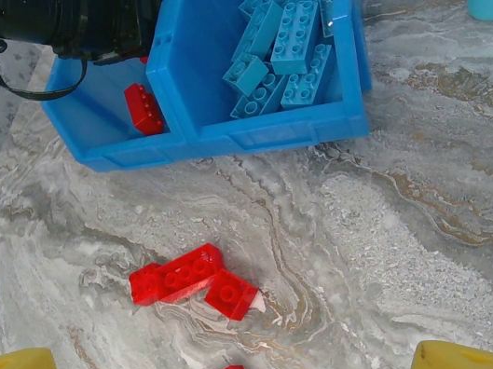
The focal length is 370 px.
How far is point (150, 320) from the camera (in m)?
0.357
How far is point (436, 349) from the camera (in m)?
0.084
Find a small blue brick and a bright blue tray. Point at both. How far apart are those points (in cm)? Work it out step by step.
Small blue brick: pixel (300, 20), depth ≈ 32.5 cm
Bright blue tray: pixel (198, 32), depth ≈ 33.0 cm
Gap across the image ≈ 9.2 cm
Depth gap = 33.0 - 32.5 = 0.5 cm
Total distance = √(gap across the image² + depth gap²) = √(9.2² + 0.5²) = 9.2 cm
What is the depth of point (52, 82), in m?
0.370
